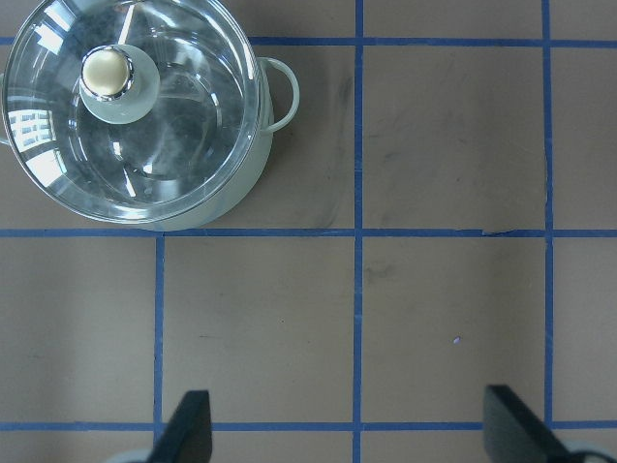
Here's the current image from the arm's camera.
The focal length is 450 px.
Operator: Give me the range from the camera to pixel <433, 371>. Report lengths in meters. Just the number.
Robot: 0.548
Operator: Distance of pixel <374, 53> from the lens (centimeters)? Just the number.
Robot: 54.9
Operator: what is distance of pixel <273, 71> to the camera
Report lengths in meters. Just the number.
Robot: 0.548
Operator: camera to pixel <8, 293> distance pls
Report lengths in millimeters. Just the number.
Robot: 551
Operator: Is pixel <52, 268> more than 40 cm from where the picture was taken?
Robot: Yes
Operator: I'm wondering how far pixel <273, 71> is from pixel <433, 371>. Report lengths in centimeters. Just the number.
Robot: 41.7
